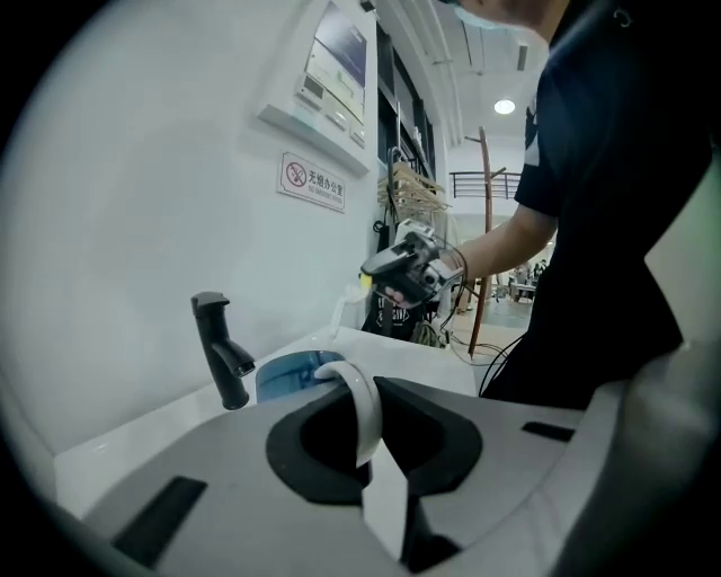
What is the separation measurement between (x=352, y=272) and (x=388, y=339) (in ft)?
0.935

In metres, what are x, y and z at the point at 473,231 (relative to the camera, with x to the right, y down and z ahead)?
(2.799, -1.481, 3.762)

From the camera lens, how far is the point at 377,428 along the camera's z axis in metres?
0.082

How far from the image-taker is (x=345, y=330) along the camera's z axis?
1.634 feet

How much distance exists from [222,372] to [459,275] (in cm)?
41.4

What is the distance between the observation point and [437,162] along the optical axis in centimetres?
347.1

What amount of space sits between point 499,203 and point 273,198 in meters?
5.382

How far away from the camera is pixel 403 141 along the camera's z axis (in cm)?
177.7

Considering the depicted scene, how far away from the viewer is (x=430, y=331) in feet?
1.880

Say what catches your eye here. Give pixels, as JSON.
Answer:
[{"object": "faucet", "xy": [222, 361]}]

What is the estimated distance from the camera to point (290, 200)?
36.7 centimetres

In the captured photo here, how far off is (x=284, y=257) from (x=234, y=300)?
149 millimetres

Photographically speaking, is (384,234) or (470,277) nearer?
(470,277)

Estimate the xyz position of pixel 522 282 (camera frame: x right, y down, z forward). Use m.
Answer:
(3.685, -0.173, 3.104)

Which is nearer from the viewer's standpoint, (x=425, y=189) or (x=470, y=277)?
(x=470, y=277)

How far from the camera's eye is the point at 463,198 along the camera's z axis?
3783mm

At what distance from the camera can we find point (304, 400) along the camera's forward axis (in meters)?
0.070

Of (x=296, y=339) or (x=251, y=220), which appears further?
(x=296, y=339)
